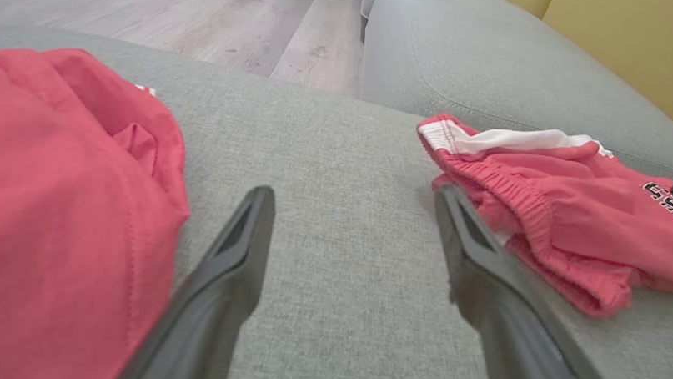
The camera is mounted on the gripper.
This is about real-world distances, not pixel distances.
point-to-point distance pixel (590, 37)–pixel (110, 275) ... 135.2 centimeters
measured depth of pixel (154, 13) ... 133.7 centimeters
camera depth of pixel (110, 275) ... 12.6 centimeters
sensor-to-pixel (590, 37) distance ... 111.2 centimeters
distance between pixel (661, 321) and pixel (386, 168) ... 17.4 centimeters
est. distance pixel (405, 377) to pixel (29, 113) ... 17.0 centimeters
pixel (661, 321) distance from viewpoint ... 21.1 centimeters
